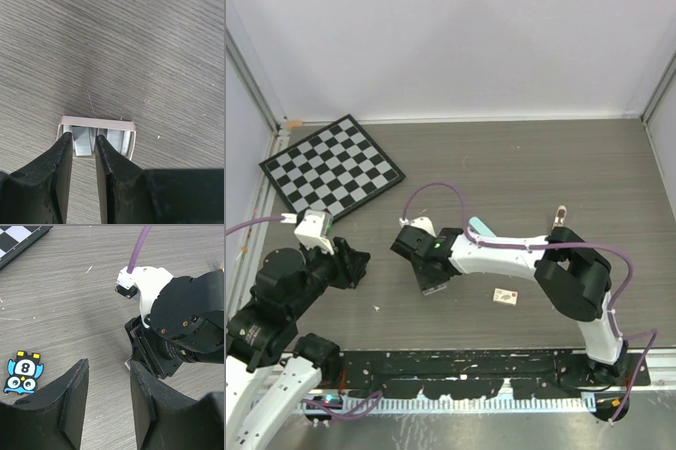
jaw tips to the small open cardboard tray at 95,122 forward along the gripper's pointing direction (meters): 0.011
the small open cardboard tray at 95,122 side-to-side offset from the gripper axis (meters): 0.010 to the right
